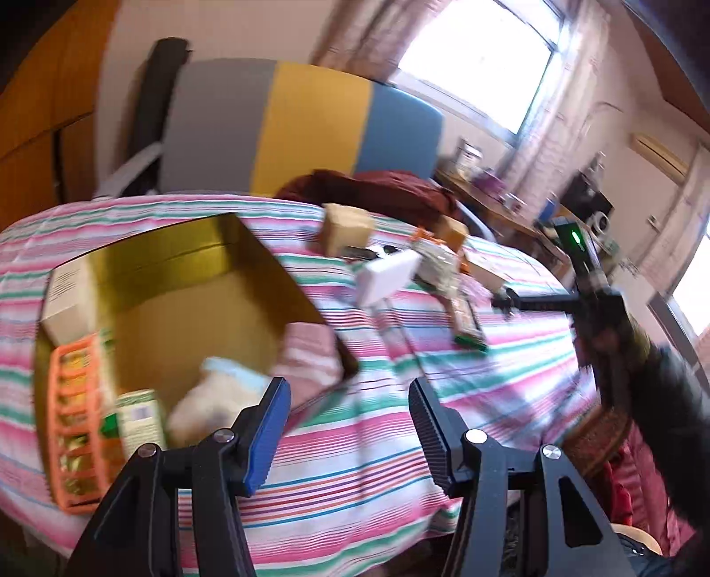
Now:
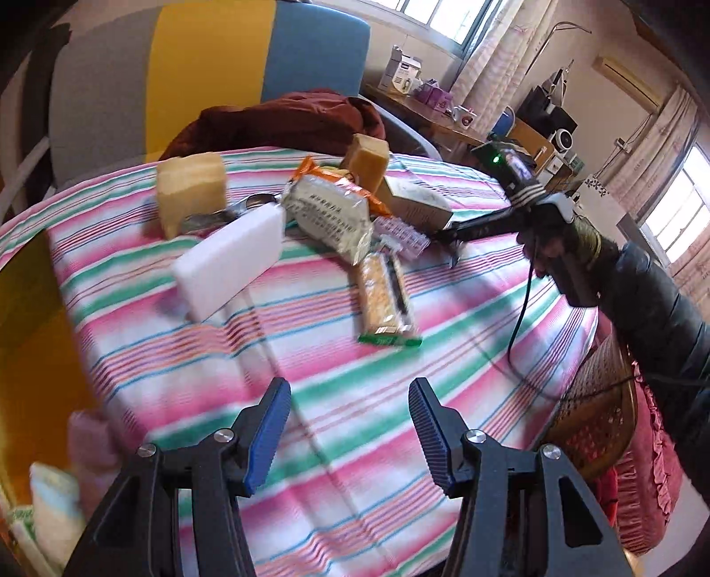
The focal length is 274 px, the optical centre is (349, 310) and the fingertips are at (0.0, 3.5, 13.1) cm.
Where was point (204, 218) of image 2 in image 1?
[354, 250]
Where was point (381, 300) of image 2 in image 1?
[465, 319]
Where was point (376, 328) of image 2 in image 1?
[464, 333]
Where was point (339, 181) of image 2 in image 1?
[443, 247]
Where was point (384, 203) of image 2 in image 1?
[467, 265]
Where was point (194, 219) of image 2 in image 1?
[349, 249]
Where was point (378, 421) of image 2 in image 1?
[465, 383]
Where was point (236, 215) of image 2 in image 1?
[376, 254]
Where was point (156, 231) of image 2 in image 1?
[317, 249]
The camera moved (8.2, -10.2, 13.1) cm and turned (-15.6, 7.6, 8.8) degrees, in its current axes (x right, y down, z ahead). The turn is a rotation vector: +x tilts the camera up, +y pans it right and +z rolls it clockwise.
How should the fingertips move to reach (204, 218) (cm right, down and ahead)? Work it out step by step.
Same point in image 1: (354, 250)
Lens distortion: too large to triangulate
Depth: about 23.9 cm
Right of the camera: about -14.6 cm
Down from the camera: about -9.3 cm
From the fingertips = (right, down, depth) - fingertips = (-14.6, -9.3, 23.9) - (0.0, 3.5, 13.1) = (-14.6, -12.8, 10.8) cm
Between the fingers? no
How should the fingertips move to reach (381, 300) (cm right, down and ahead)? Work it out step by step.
Same point in image 1: (465, 319)
Lens distortion: small
Corrected for the turn = (465, 319) rotated by (15.6, -7.6, -8.8) degrees = (422, 229)
Shift in y = 229 - 300 = -71 px
Pixels from centre = 229 - 310 = -81 px
Depth = (focal length * move down - pixels from centre * move ahead) / shift = (274 * (-10.2) - (-81) * 13.1) / (-71) = (-2794.8 - (-1061.1)) / (-71) = -1733.7 / (-71) = 24.4 cm
Right of the camera = (x - centre x) * depth / focal length = (381 - 349) * 24.4 / 274 = 2.8 cm
Down from the camera = (y - centre y) * depth / focal length = (300 - 310) * 24.4 / 274 = -0.9 cm
From the fingertips = (right, down, depth) - fingertips = (2.8, -0.9, 24.4) - (0.0, 3.5, 13.1) = (2.8, -4.4, 11.3) cm
Between the fingers? no
